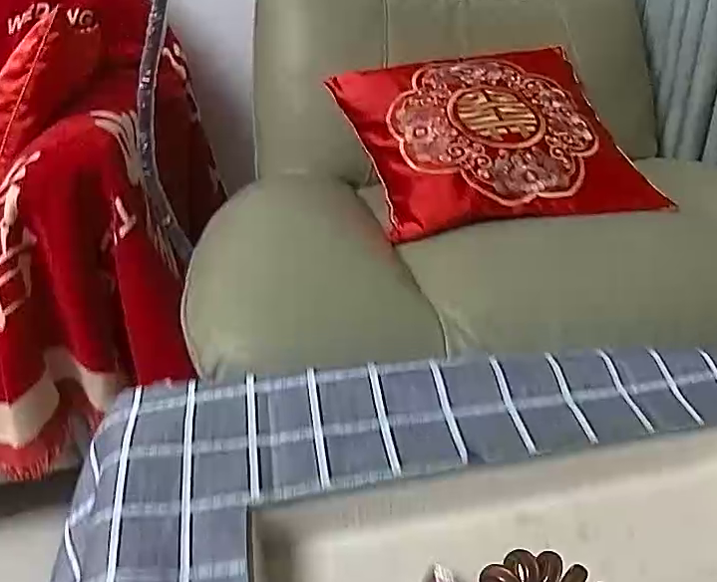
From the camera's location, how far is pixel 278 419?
1.194ft

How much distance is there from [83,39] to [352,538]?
0.969 metres

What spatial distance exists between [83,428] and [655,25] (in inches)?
52.23

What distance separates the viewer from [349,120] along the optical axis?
0.966 meters

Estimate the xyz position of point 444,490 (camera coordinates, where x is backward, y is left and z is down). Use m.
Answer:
(-0.279, -0.040, 0.095)

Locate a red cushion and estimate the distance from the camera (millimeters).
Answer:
(499, 139), 845 millimeters

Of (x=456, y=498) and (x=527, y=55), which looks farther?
(x=527, y=55)

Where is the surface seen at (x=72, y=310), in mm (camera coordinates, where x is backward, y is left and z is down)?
(-718, 360, 3)

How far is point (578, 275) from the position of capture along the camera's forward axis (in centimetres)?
67.5

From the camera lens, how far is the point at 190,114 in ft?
4.300

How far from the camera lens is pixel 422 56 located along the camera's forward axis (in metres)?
1.040

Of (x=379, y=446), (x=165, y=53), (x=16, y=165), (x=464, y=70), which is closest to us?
(x=379, y=446)

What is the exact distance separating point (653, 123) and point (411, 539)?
45.88 inches

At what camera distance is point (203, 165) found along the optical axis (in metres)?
1.408

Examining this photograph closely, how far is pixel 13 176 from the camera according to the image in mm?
662

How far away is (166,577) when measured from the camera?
268mm

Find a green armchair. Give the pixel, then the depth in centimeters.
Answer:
(489, 248), 74.1 centimeters

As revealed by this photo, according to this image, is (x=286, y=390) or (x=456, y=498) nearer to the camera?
(x=456, y=498)

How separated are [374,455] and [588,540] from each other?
128mm
